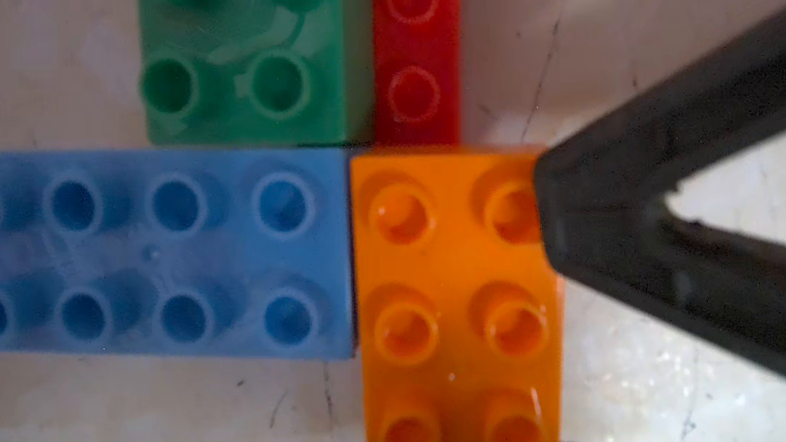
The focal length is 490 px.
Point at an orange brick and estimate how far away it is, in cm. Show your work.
Pixel: (460, 296)
Opposite edges: (362, 361), (560, 349)
Size in pixels = sqrt((560 - 362)^2 + (361 - 349)^2) = 198 px
Actual size: about 3.0 cm
Depth = focal length * actual size / size in pixels = 490 * 3.0 / 198 = 7.4 cm
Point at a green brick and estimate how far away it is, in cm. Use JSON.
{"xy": [217, 74], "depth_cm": 7.7}
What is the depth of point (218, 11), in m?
0.076
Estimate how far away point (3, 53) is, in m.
0.113
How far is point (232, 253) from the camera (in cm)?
7.3
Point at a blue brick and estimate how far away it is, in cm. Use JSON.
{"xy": [188, 250], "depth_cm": 7.3}
